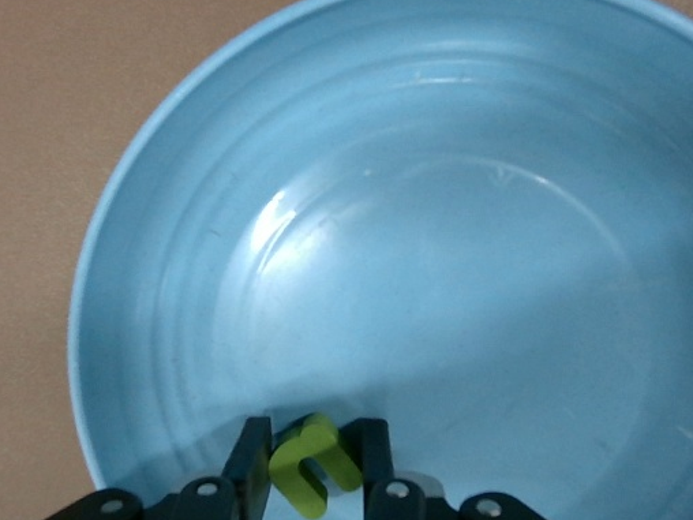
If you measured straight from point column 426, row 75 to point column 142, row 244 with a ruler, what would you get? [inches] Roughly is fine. Estimated: 3 in.
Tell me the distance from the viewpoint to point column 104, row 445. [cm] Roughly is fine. 14 cm.
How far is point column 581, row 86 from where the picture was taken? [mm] About 133 mm.
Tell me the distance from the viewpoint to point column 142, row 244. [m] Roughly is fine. The camera is 0.14 m from point column 142, row 244.
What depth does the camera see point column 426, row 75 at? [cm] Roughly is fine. Approximately 14 cm.
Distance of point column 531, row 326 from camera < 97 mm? no
